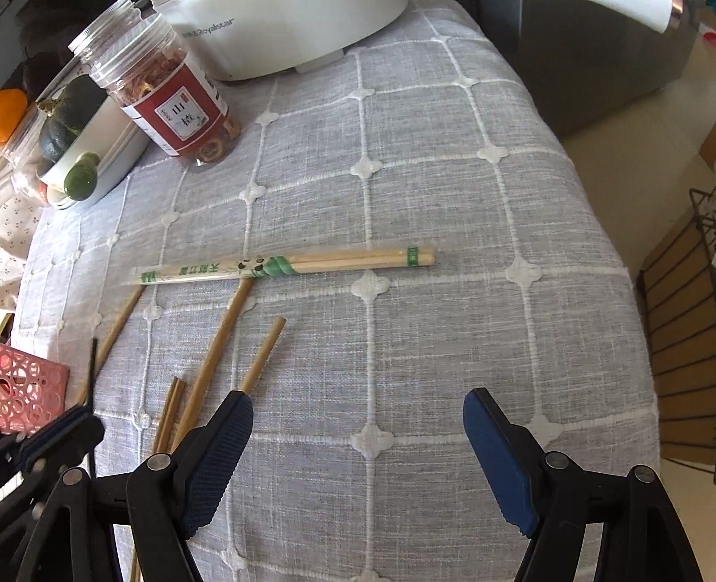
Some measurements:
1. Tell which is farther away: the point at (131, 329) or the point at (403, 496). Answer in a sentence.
The point at (131, 329) is further away.
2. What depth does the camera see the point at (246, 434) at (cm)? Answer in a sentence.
It's 10.4 cm away.
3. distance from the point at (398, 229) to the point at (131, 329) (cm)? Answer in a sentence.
The distance is about 18.7 cm.
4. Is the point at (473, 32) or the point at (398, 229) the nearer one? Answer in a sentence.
The point at (398, 229) sits closer.
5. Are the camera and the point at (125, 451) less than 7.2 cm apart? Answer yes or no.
no
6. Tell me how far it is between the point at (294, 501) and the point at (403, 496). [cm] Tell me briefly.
About 5.1 cm.
